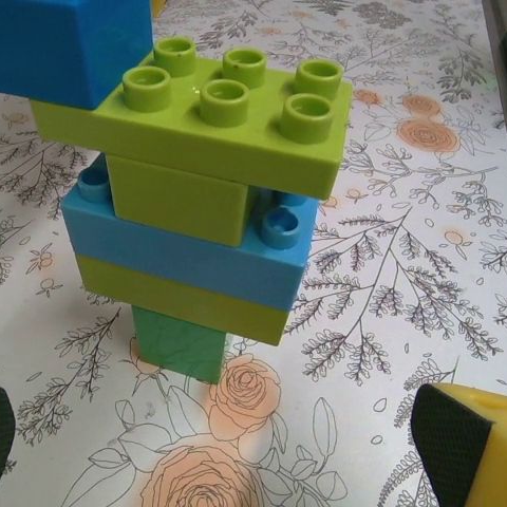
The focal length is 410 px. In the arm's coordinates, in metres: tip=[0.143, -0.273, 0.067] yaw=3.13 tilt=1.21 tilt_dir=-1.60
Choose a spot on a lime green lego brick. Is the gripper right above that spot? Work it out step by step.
Lime green lego brick: pixel (214, 311)
Going straight down, the gripper lands at: (207, 474)
Gap right in the image ≈ 0.002 m
Gap up in the image ≈ 0.029 m
Image right, in the arm's axes = (cos(yaw), sin(yaw)) = (cos(3.13), sin(3.13)) = (-1.000, 0.012)
Image up, in the arm's axes = (-sin(yaw), cos(yaw)) = (-0.012, -1.000)
Move = gap right · image right + gap up · image up = 0.002 · (-1.000, 0.012) + 0.029 · (-0.012, -1.000) = (-0.002, -0.029) m
New position = tip + move = (0.143, -0.273) + (-0.002, -0.029) = (0.141, -0.302) m
Length of the move = √((-0.002)² + (-0.029)²) = 0.029 m
Lined up (within 0.02 m)? 0.029 ≥ 0.02, so no
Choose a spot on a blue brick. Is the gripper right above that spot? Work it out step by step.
Blue brick: pixel (62, 52)
Going straight down, the gripper lands at: (207, 474)
Gap right in the image ≈ -0.027 m
Gap up in the image ≈ 0.038 m
Image right, in the arm's axes = (cos(yaw), sin(yaw)) = (cos(3.13), sin(3.13)) = (-1.000, 0.012)
Image up, in the arm's axes = (-sin(yaw), cos(yaw)) = (-0.012, -1.000)
Move = gap right · image right + gap up · image up = -0.027 · (-1.000, 0.012) + 0.038 · (-0.012, -1.000) = (0.027, -0.038) m
New position = tip + move = (0.143, -0.273) + (0.027, -0.038) = (0.170, -0.311) m
Length of the move = √(0.027² + (-0.038)²) = 0.047 m
Lined up (within 0.02 m)? 0.047 ≥ 0.02, so no
